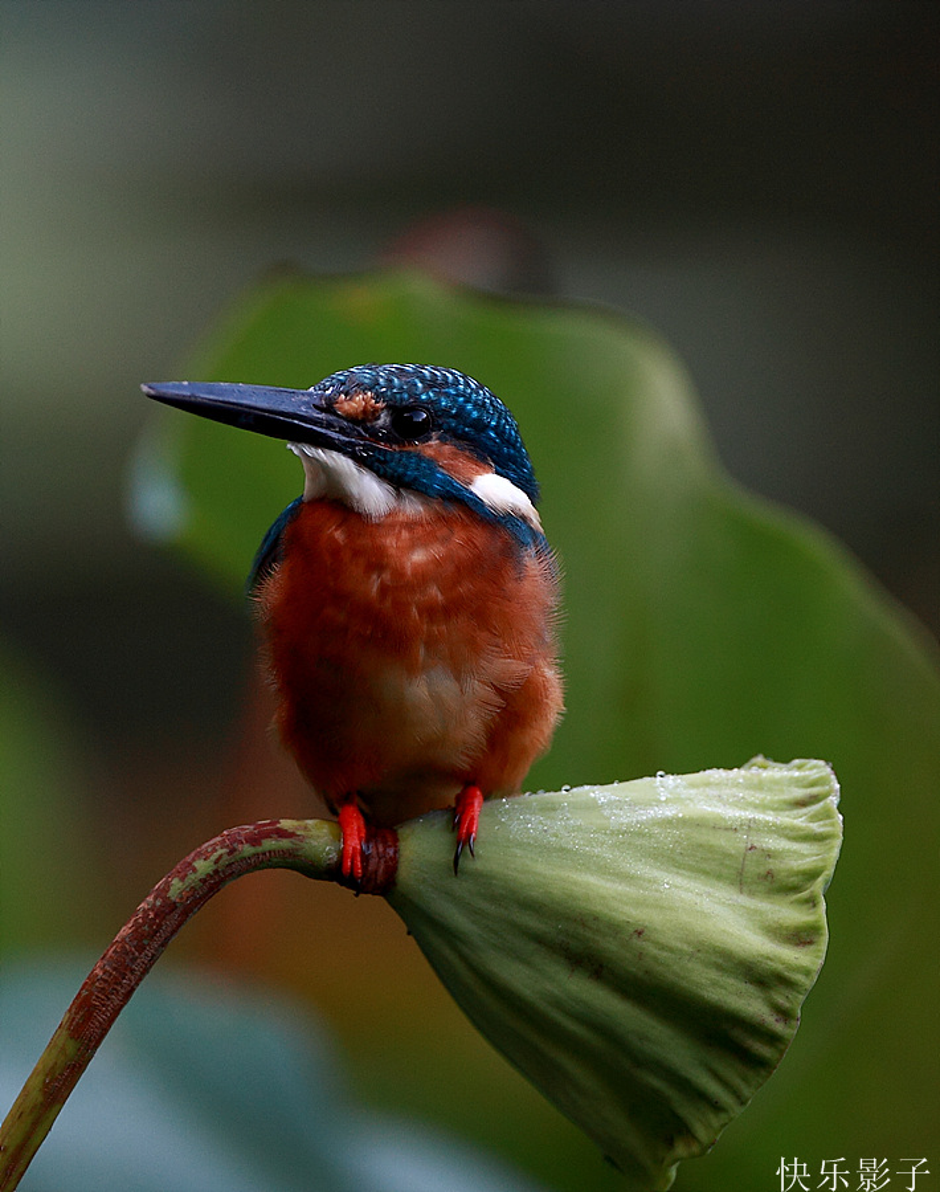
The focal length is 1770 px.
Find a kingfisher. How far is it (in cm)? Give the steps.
Position in the image: (400, 595)
Edges: (360, 368), (456, 873)
Size in the image = sqrt((456 - 360)**2 + (873 - 368)**2) = 514 px
True size ~ 9.7 cm
Depth = focal length * true size / size in the image = 1770 * 9.7 / 514 = 33.4 cm
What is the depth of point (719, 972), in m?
0.301
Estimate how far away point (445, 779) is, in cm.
34.9
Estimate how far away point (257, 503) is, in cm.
43.5
